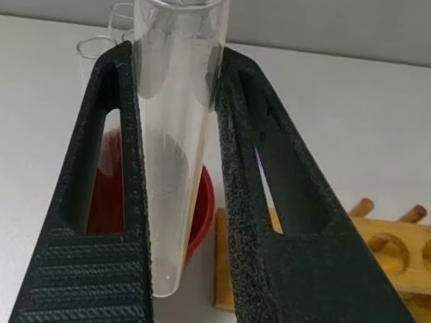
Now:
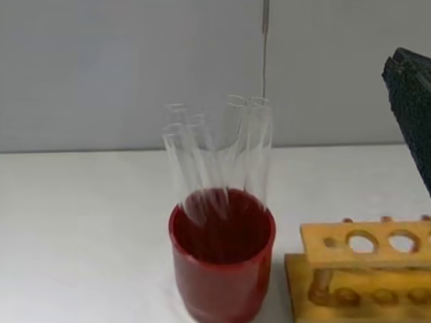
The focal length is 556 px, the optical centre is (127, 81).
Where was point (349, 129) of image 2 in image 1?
[334, 36]
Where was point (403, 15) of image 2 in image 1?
out of view
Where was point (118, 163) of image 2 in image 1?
[23, 36]
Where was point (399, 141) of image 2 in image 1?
[391, 59]
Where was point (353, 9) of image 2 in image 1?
out of view
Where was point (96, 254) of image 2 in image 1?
out of view
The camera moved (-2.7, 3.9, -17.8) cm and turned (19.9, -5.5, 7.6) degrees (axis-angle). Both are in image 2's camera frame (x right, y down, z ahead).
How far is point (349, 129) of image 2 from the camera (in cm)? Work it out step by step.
Match in image 1: (334, 36)
Lens distortion: small
Corrected for the turn = (334, 36) rotated by (-19.9, 5.5, -7.6) degrees = (409, 201)
Shift in y = 201 - 129 = 72 px
Pixels from centre = 201 - 81 = 120 px
Depth = (focal length * move down - pixels from centre * move ahead) / shift = (556 * 3.9 - 120 * (-17.8)) / 72 = (2168.4 - (-2136)) / 72 = 4304.4 / 72 = 59.8 cm
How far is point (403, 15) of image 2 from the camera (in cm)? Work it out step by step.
Match in image 1: out of view, so can't triangulate
Depth by eye ≈ 52.1 cm
